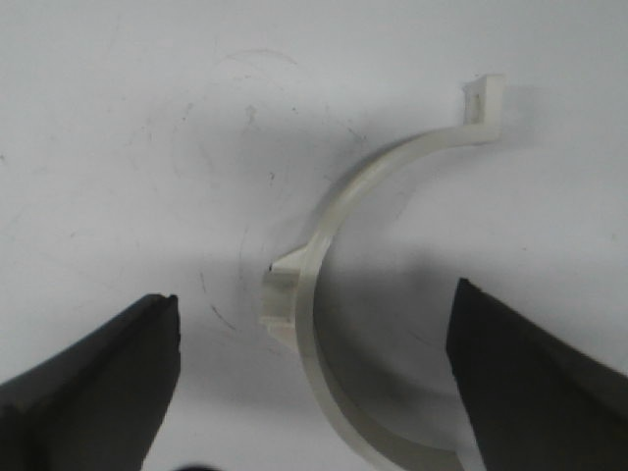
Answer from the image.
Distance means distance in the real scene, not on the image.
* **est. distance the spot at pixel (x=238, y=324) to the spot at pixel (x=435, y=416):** 7.8 cm
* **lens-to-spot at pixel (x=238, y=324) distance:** 17.4 cm
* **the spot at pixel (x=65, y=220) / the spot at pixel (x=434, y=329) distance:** 13.8 cm
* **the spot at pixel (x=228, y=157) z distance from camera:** 17.2 cm
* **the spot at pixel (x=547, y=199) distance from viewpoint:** 17.1 cm
